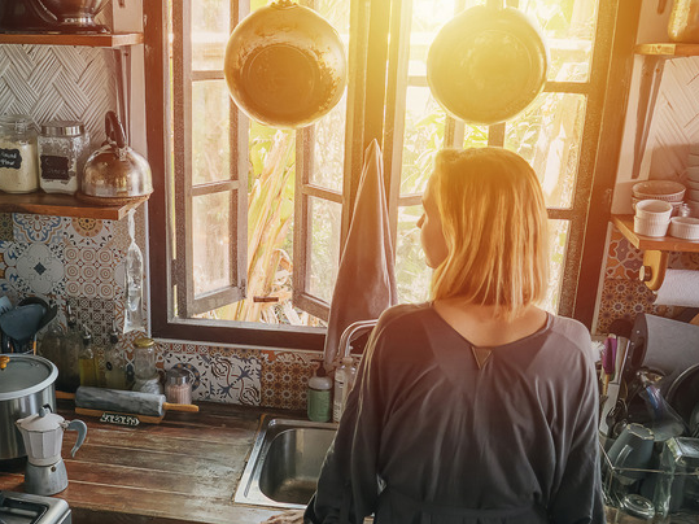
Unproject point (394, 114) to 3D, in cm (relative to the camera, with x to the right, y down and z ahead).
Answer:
(12, -41, 213)

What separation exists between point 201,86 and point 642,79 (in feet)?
3.99

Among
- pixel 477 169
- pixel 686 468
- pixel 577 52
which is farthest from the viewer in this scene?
pixel 577 52

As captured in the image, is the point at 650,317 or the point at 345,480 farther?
the point at 650,317

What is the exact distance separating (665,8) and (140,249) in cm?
158

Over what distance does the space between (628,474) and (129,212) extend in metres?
1.45

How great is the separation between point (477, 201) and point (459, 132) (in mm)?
848

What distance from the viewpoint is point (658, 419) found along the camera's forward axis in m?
2.02

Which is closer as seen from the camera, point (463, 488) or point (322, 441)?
point (463, 488)

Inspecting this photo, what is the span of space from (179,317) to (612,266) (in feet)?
4.22

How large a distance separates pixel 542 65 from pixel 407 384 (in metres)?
0.83

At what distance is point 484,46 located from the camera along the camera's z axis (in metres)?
1.76

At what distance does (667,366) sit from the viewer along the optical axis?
221 centimetres

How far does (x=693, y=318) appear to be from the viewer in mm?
2229

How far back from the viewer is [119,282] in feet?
7.41

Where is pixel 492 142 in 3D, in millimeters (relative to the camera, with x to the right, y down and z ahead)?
(398, -337, 2175)

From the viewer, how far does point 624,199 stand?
85.2 inches

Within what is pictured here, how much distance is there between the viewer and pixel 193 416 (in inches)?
89.3

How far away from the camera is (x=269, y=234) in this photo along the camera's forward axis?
12.1 ft

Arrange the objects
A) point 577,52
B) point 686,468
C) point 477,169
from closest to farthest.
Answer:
1. point 477,169
2. point 686,468
3. point 577,52

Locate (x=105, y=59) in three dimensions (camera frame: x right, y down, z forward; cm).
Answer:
(-69, -57, 211)

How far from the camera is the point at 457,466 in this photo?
142 centimetres

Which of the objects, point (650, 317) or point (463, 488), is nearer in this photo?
point (463, 488)
